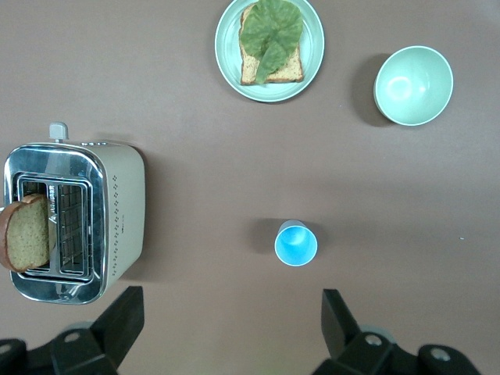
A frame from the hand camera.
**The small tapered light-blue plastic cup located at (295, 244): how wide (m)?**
0.079 meters

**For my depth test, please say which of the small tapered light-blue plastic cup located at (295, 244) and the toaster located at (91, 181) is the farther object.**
The small tapered light-blue plastic cup

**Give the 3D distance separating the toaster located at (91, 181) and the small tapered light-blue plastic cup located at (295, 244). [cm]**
38.2 centimeters

